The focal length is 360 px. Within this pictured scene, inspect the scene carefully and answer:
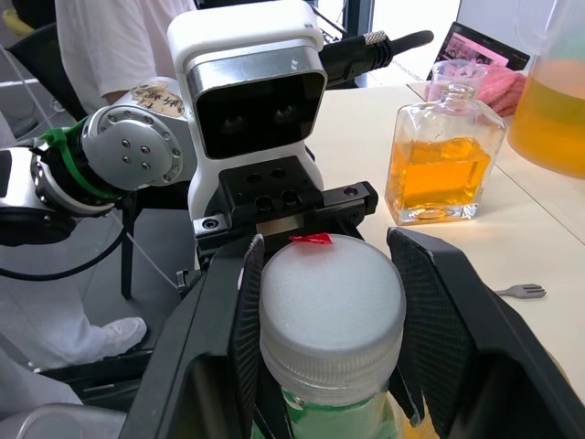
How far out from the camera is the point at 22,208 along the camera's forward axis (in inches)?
9.84

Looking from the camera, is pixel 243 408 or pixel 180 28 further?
pixel 180 28

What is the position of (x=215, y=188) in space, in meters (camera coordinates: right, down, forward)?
(-0.032, -0.012, 0.149)

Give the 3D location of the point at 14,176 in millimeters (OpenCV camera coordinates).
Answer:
(-195, -29, 249)

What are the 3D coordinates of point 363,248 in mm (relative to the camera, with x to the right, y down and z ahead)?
(20, 9, 100)

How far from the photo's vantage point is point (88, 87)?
0.815 metres

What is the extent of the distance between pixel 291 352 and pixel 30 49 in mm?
1044

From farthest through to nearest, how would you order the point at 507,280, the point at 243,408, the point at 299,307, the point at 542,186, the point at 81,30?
the point at 81,30
the point at 542,186
the point at 507,280
the point at 299,307
the point at 243,408

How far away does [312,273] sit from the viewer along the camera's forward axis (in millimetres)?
94

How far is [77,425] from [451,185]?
18.38 inches

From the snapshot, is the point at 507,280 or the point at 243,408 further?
the point at 507,280

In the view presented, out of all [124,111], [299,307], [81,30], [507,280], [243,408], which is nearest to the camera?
[243,408]

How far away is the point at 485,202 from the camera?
42.8 centimetres

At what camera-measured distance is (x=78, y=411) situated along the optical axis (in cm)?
38.5

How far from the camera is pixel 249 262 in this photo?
82 mm

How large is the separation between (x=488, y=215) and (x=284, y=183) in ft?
1.155

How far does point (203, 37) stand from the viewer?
101 millimetres

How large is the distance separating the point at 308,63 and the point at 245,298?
0.070 m

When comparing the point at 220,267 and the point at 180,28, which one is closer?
the point at 220,267

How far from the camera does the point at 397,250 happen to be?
0.320 feet

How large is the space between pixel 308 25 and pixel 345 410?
0.110 metres

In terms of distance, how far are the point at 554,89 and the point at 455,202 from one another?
0.212m

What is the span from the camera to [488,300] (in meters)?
0.064
